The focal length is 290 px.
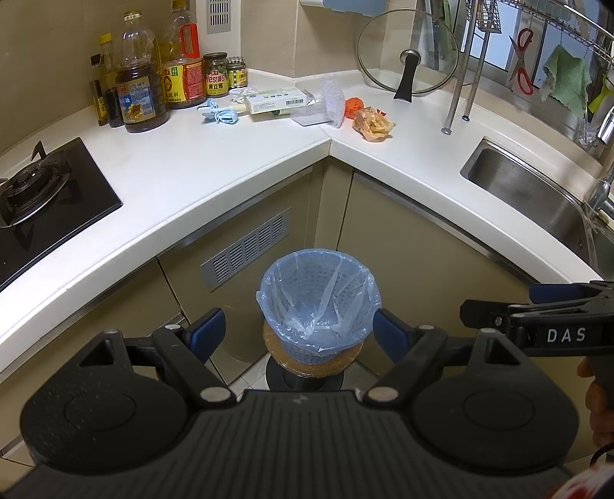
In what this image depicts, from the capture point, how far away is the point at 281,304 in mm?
652

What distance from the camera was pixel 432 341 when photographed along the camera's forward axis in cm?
8.6

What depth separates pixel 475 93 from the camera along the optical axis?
2.243 feet

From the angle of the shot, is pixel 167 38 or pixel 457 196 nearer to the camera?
pixel 457 196

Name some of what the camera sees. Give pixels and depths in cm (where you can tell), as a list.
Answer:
- small bin [319, 303]: 71.8 cm
- crumpled orange wrapper [373, 125]: 52.1 cm
- white tabletop [215, 165]: 44.1 cm
- crumpled blue face mask [220, 114]: 54.8 cm
- white foam net sleeve [333, 102]
- gas hob [35, 184]

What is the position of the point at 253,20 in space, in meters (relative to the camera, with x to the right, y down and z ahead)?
(-0.128, -0.622, 0.609)

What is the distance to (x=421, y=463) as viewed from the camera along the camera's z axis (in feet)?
0.123

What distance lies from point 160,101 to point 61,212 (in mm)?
337

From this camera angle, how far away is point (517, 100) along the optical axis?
66.5 centimetres

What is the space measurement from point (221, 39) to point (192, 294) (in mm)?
692

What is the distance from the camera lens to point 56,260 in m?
0.284

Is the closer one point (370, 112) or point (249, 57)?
point (370, 112)

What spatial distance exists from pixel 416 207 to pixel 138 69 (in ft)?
2.063

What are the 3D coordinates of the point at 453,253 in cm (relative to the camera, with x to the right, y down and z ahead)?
(28.9, 1.9, 48.2)

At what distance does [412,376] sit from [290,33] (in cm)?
75.0

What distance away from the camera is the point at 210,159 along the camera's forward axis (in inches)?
17.89

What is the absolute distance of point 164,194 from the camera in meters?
0.385

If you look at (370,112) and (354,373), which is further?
(354,373)
